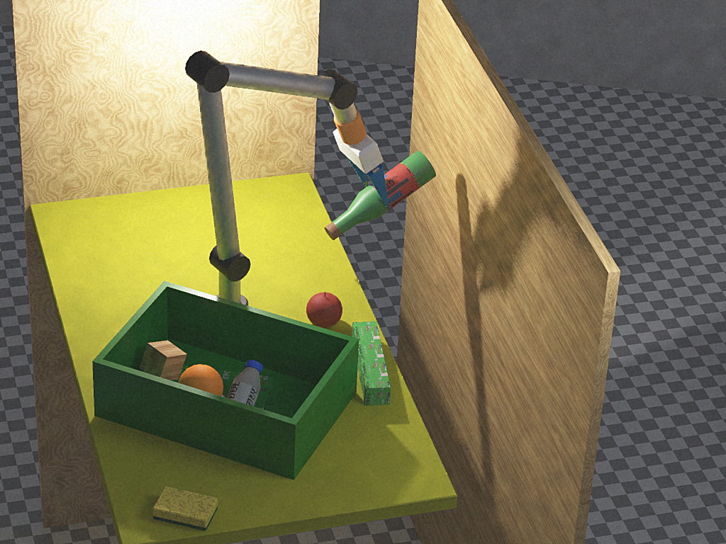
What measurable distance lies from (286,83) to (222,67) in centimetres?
15.5

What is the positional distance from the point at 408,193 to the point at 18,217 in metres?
1.912

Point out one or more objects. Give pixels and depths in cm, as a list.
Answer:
- block (163, 360): 385.4 cm
- sponge (185, 508): 361.6 cm

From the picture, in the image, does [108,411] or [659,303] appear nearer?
[108,411]

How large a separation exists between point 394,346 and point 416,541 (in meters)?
0.700

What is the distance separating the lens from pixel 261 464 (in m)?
3.731

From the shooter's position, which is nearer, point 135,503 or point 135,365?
point 135,503

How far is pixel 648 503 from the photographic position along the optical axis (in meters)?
4.991

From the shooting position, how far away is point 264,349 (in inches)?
154.86

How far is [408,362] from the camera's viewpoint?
15.656ft

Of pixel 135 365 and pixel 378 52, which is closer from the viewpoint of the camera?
pixel 135 365

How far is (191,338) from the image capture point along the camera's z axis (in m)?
3.991

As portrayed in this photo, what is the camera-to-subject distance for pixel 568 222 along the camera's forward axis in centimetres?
364.8

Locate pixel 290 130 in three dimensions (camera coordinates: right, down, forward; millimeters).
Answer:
(-144, -281, 4415)

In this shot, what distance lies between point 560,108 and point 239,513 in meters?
2.950

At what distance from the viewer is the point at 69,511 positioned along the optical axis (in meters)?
4.838

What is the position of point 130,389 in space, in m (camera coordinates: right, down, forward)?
(-0.395, 0.199, 3.764)

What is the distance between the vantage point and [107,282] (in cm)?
415.2
